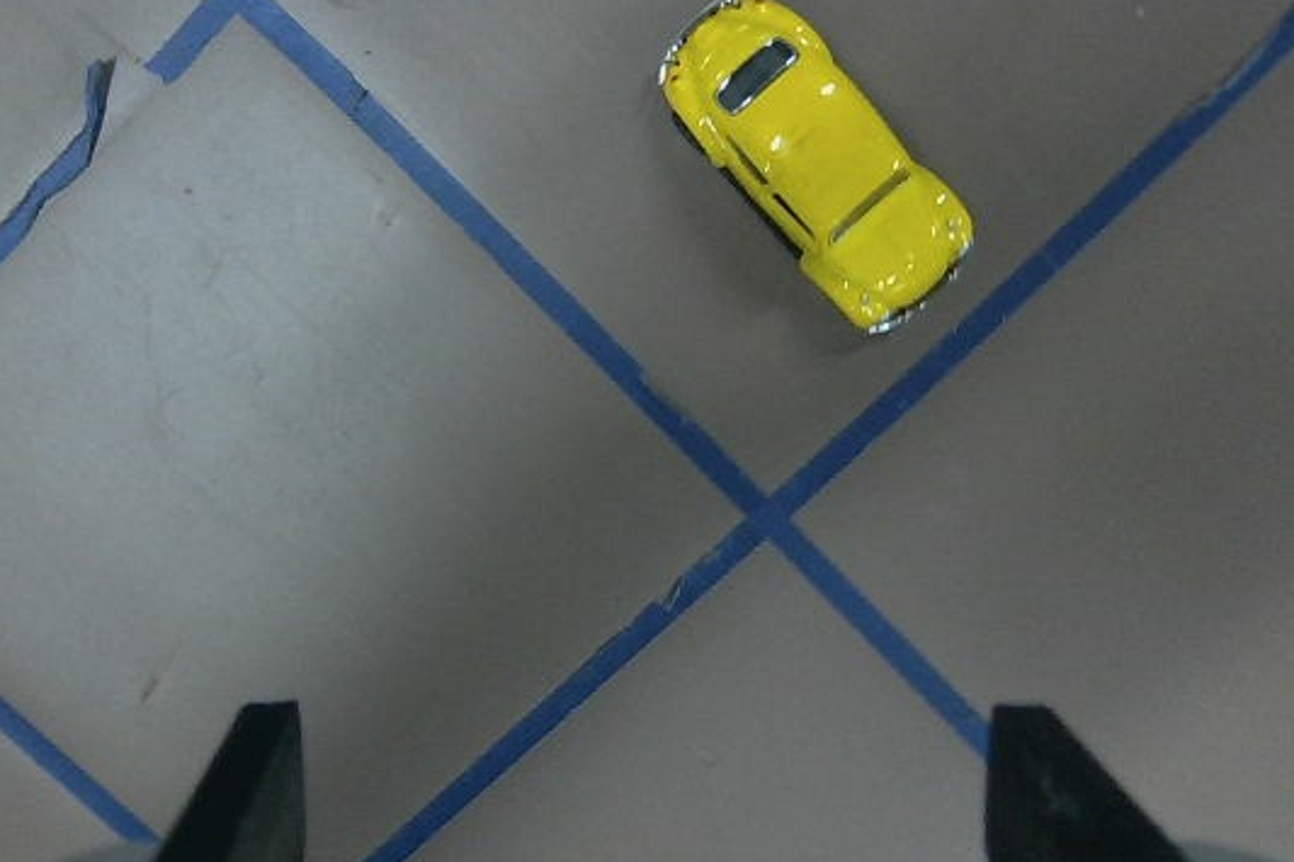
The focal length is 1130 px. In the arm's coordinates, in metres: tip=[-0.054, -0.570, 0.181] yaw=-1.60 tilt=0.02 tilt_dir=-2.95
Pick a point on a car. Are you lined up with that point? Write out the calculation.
Car: at (877, 231)
Where the gripper would land: (587, 414)
Gap right in the picture ≈ 0.085 m
Gap up in the picture ≈ 0.061 m
Picture right, in the arm's axes = (cos(yaw), sin(yaw)) = (cos(-1.60), sin(-1.60)) = (-0.029, -1.000)
Picture up, in the arm's axes = (-sin(yaw), cos(yaw)) = (1.000, -0.029)
Move = gap right * picture right + gap up * picture up = 0.085 * (-0.029, -1.000) + 0.061 * (1.000, -0.029) = (0.059, -0.087) m
New position = tip + move = (-0.054, -0.570) + (0.059, -0.087) = (0.005, -0.657) m
Length of the move = sqrt(0.059^2 + (-0.087)^2) = 0.105 m
Lined up (within 0.02 m)? 0.105 >= 0.02, so no
